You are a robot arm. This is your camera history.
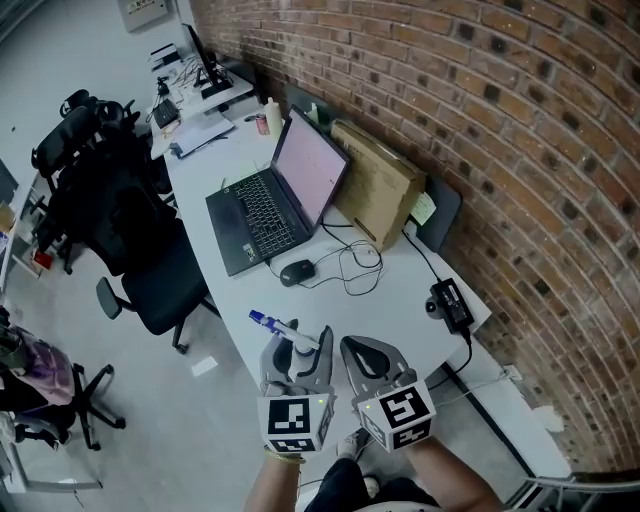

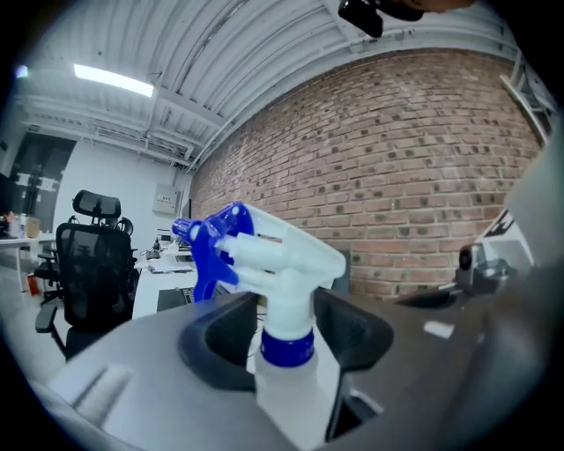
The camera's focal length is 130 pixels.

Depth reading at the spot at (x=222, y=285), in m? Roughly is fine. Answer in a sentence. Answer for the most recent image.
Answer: The estimated depth of the spot at (x=222, y=285) from the camera is 0.52 m.
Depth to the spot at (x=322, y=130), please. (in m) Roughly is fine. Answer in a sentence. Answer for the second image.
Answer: The spot at (x=322, y=130) has a depth from the camera of 0.70 m.
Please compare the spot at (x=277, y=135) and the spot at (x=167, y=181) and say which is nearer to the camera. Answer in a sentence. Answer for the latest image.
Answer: When the spot at (x=277, y=135) and the spot at (x=167, y=181) are compared by distance to the camera, the closer is the spot at (x=277, y=135).
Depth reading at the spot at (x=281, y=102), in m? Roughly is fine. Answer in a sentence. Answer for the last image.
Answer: Along the camera's viewing axis, the spot at (x=281, y=102) is 1.01 m out.
